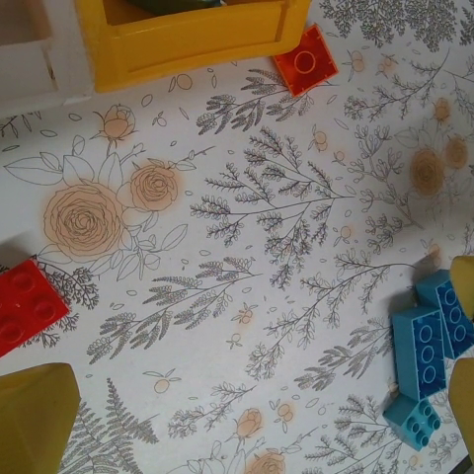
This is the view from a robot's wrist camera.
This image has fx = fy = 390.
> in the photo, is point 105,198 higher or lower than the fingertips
higher
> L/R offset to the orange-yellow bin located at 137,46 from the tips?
left: 5.6 centimeters
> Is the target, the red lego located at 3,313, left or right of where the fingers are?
left
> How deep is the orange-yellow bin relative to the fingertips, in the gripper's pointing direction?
12.3 centimeters
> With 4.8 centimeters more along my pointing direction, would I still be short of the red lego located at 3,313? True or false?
true
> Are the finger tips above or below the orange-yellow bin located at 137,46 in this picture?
below
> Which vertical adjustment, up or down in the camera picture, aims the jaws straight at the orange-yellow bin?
up
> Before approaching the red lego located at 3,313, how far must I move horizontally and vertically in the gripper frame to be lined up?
left: 11.6 centimeters, down: 3.4 centimeters
